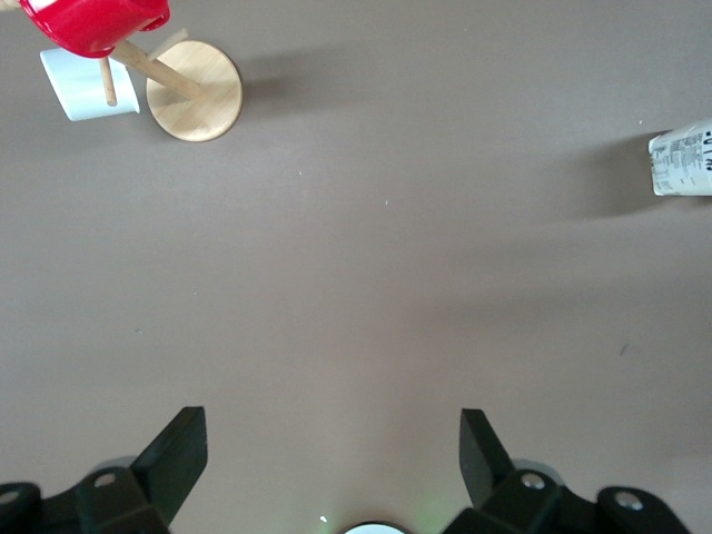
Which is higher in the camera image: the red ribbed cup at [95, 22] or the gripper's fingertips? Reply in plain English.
The red ribbed cup at [95, 22] is higher in the camera image.

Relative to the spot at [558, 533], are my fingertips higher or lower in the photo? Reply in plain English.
The fingertips are higher in the photo.

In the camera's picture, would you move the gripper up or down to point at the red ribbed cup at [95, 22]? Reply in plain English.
Up, in its own frame.

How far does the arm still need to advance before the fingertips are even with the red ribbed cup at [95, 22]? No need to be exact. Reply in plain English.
0.14 metres forward.

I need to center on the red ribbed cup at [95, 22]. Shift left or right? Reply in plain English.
Left, as far as I can tell.

